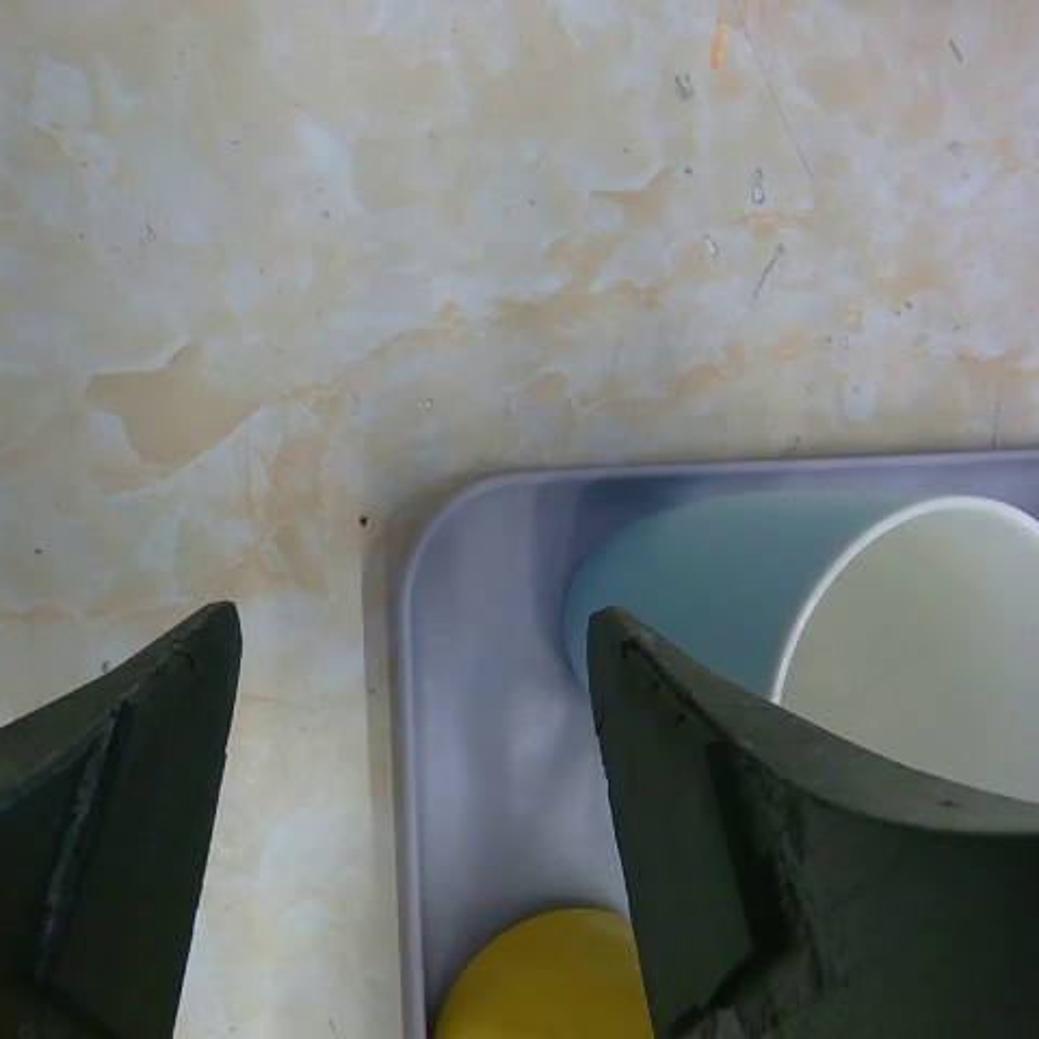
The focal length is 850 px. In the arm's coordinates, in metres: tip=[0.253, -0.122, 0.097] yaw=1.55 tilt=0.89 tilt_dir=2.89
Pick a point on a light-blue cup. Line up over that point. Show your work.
Light-blue cup: pixel (914, 622)
Where the gripper would land: (334, 589)
Offset right in the image: about 0.126 m
Offset up in the image: about -0.005 m
Image right, in the arm's axes = (cos(yaw), sin(yaw)) = (cos(1.55), sin(1.55)) = (0.021, 1.000)
Image up, in the arm's axes = (-sin(yaw), cos(yaw)) = (-1.000, 0.021)
Move = offset right * image right + offset up * image up = 0.126 * (0.021, 1.000) + (-0.005) * (-1.000, 0.021) = (0.008, 0.126) m
Target = tip + move = (0.253, -0.122) + (0.008, 0.126) = (0.261, 0.004) m
Distance to move = sqrt(0.008^2 + 0.126^2) = 0.126 m
Lined up before moving (within 0.02 m)? 0.126 >= 0.02, so no
